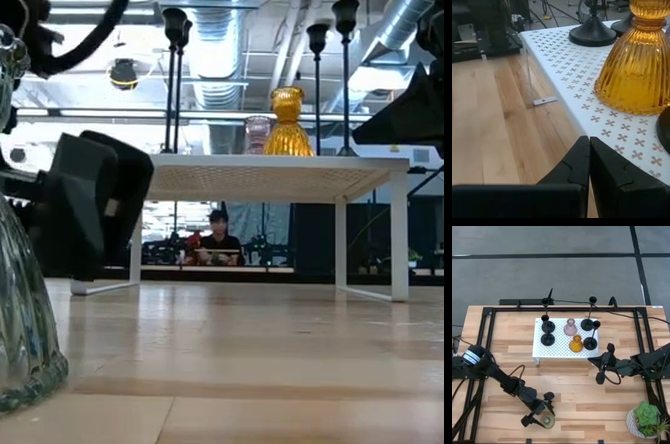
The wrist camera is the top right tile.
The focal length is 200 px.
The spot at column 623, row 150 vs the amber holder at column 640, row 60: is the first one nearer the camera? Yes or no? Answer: Yes
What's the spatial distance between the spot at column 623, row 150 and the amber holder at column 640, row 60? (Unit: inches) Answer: Roughly 2.7 inches.
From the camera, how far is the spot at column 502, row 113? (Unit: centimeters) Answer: The spot at column 502, row 113 sits about 37.8 centimeters away.
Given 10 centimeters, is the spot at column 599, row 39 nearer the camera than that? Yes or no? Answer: No
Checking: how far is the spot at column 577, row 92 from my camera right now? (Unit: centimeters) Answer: Approximately 17.5 centimeters.
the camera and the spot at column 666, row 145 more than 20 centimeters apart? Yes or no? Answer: No
